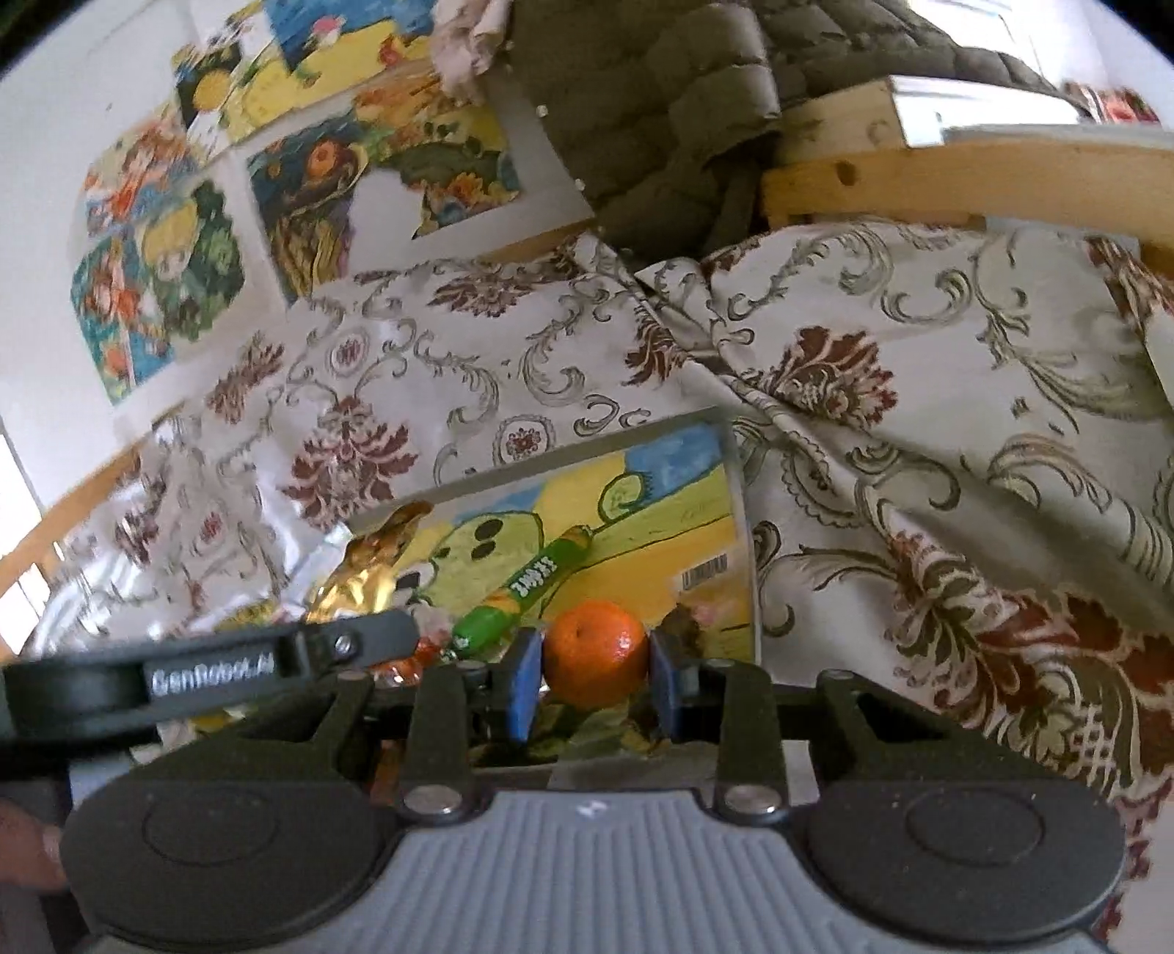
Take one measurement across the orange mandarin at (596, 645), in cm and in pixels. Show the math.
Actual size ≈ 2.8 cm
Opposite edges: (596, 599), (596, 709)
Apparent size = 709 - 599 = 110 px
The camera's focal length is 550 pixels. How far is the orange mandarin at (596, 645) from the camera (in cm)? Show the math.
Depth = focal length * actual size / apparent size = 550 * 2.8 / 110 = 14.0 cm
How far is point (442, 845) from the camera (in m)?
0.047
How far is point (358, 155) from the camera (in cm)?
82.2
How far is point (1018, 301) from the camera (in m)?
0.219
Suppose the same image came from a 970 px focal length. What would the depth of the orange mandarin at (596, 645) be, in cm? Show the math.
Depth = focal length * actual size / apparent size = 970 * 2.8 / 110 = 24.7 cm
